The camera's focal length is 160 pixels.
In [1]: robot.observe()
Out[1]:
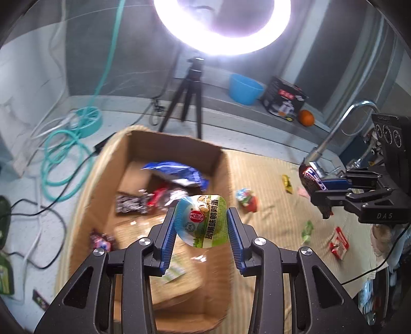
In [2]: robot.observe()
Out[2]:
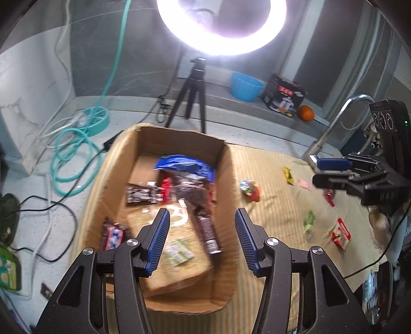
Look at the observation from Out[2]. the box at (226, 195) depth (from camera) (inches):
9
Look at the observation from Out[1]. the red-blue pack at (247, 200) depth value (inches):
10
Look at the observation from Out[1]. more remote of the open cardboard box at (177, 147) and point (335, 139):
point (335, 139)
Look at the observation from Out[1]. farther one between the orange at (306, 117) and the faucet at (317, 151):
orange
